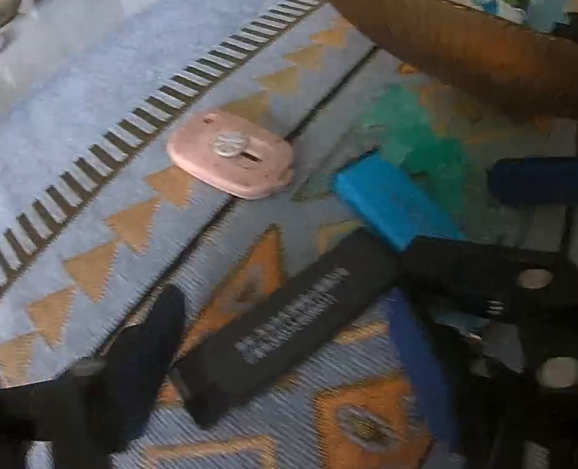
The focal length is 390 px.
The 3D distance between the black box at (288, 336) and the spot at pixel (494, 49) comes to 4.4 inches.
The 3D distance between the spot at pixel (325, 179) and the spot at pixel (561, 208) comes to 4.2 inches.
The 3D distance between the spot at pixel (206, 387) and the spot at pixel (296, 104) comes to 5.3 inches.
